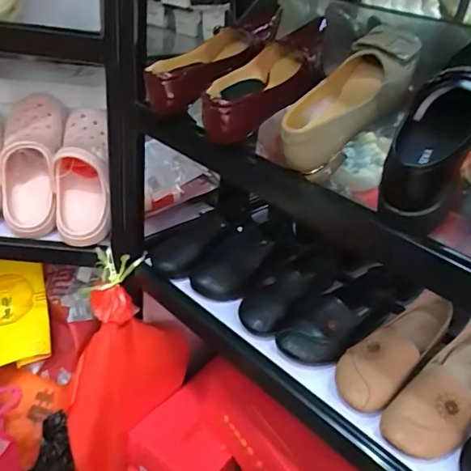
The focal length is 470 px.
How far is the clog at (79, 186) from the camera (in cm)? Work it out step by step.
Edges: (78, 109), (84, 246)
Actual span across the view ≈ 24.3 cm
Apparent span = √((84 - 78)² + (246 - 109)²) = 137 px
Depth = focal length · actual span / apparent span = 470 · 24.3 / 137 = 83.4 cm
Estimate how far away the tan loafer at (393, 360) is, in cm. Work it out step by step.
Edges: (435, 295), (345, 403)
Actual span across the view ≈ 19.9 cm
Apparent span = √((435 - 345)² + (403 - 295)²) = 141 px
Depth = focal length · actual span / apparent span = 470 · 19.9 / 141 = 66.3 cm
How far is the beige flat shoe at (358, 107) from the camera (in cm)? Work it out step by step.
Edges: (415, 34), (288, 164)
Actual span across the view ≈ 20.6 cm
Apparent span = √((415 - 288)² + (164 - 34)²) = 182 px
Depth = focal length · actual span / apparent span = 470 · 20.6 / 182 = 53.2 cm
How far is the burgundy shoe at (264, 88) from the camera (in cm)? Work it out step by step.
Edges: (203, 124), (322, 41)
Actual span across the view ≈ 18.2 cm
Apparent span = √((322 - 203)² + (124 - 41)²) = 145 px
Depth = focal length · actual span / apparent span = 470 · 18.2 / 145 = 59.0 cm
